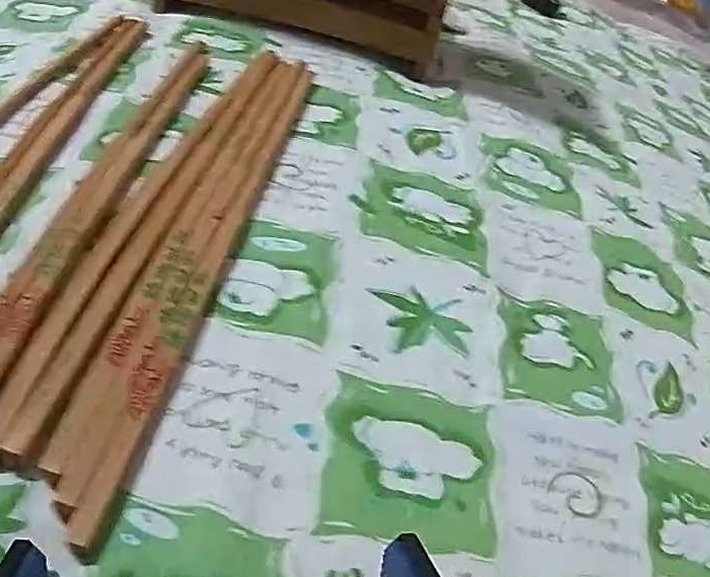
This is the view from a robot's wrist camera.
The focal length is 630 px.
Measured from the camera, the spot at <231, 191> is 191 mm away.
The spot at <142, 46> and the spot at <65, 555> differ in depth, and the closer of them is the spot at <65, 555>.
From the camera's viewpoint, the farther of the spot at <0, 372> and the spot at <560, 405> is the spot at <560, 405>.
Looking through the camera, the spot at <23, 23> is about 250 mm away.
